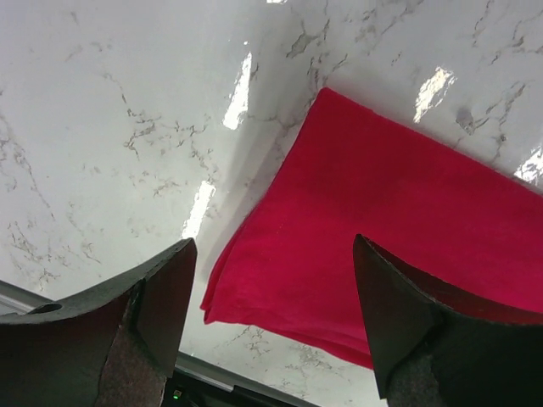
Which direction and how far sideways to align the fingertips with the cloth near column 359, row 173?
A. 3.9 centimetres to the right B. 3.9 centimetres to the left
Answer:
A
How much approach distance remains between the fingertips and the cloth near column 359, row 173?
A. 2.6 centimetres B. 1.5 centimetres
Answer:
A
